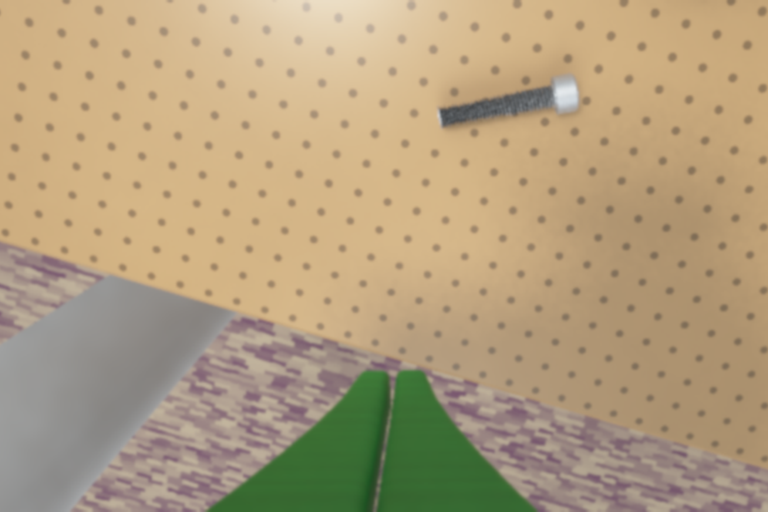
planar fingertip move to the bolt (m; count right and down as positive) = (+0.031, -0.034)
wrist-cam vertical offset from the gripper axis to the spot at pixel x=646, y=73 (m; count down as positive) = -0.043
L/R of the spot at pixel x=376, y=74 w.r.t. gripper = left
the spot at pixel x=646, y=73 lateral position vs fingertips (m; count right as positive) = +0.075
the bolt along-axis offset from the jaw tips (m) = 0.123
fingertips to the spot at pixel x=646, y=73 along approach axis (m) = 0.133
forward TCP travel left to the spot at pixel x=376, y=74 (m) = 0.133
